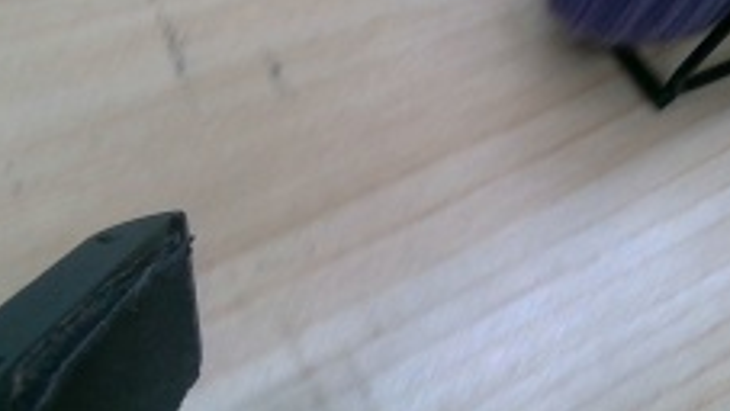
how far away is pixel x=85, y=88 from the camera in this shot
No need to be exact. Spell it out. One hundred seventy-seven millimetres
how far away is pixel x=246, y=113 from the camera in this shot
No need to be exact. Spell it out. One hundred seventy-one millimetres
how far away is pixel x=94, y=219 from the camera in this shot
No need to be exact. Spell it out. One hundred sixty millimetres
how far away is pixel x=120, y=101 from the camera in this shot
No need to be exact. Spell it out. One hundred seventy-four millimetres
